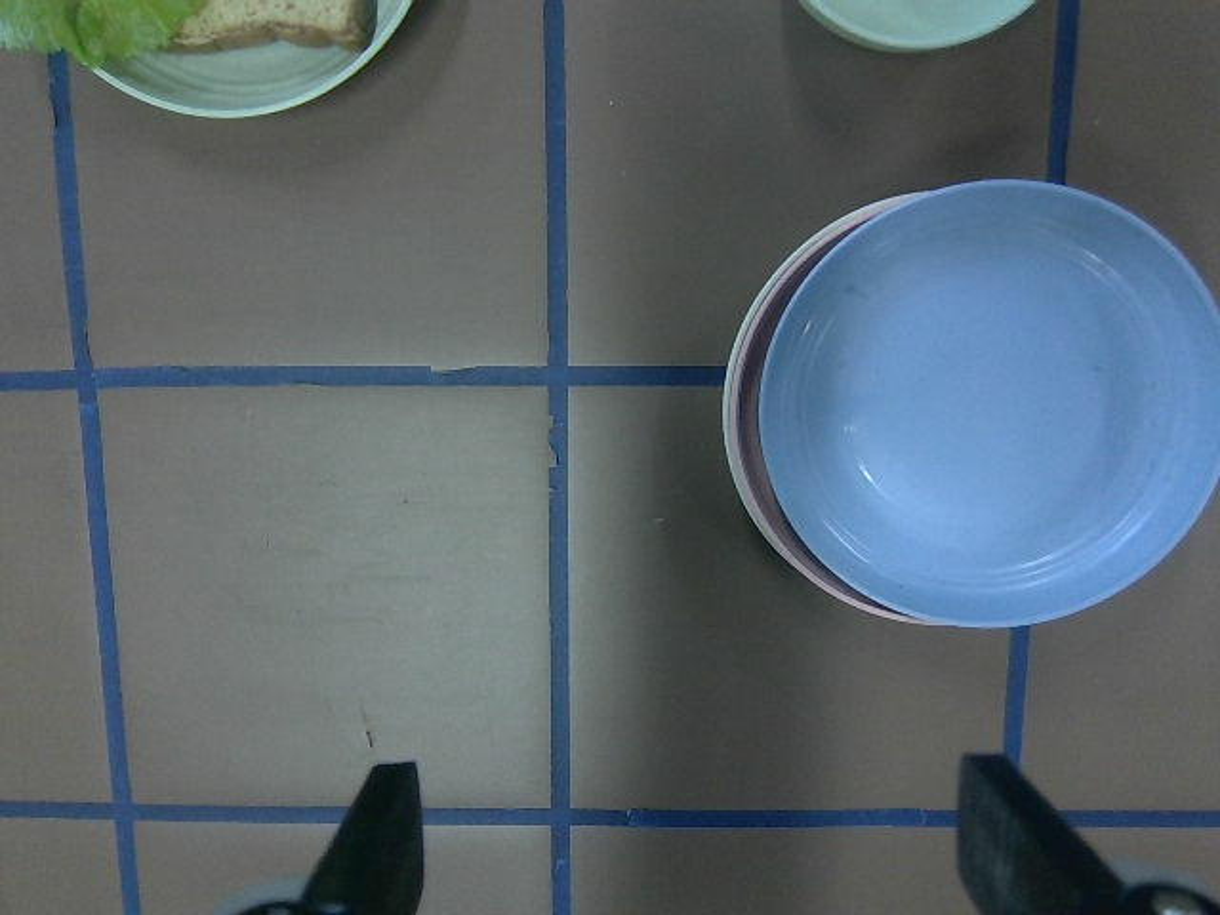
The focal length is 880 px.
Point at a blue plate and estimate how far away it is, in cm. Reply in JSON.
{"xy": [988, 401], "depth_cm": 43.6}
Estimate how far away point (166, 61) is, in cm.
41.7
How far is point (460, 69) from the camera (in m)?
0.428
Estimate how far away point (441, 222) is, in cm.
43.8
